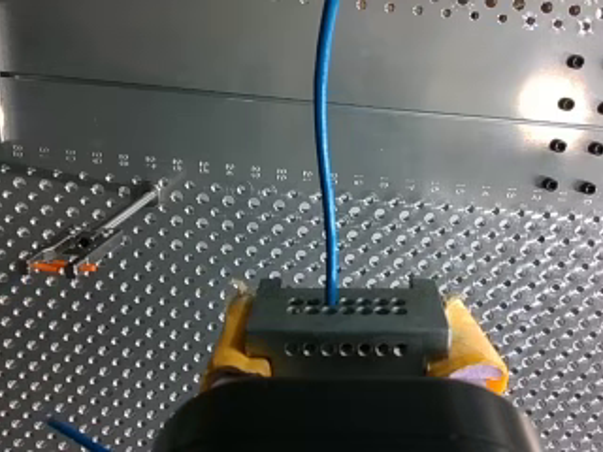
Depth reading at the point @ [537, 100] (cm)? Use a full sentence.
The estimated depth of the point @ [537, 100] from the camera is 41.4 centimeters.
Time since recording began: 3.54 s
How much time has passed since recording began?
3.54 s
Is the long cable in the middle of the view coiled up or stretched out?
Stretched out
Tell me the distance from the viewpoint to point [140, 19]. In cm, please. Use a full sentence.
Relative to the camera, point [140, 19] sits at a depth of 41.5 centimeters.
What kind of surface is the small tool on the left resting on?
A perforated metal surface
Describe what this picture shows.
A dark gripper with yellow-orange pads on its sides is seen above a metal surface full of holes, with a blue cable running up from it and a small metal tool with orange parts lying to the left.
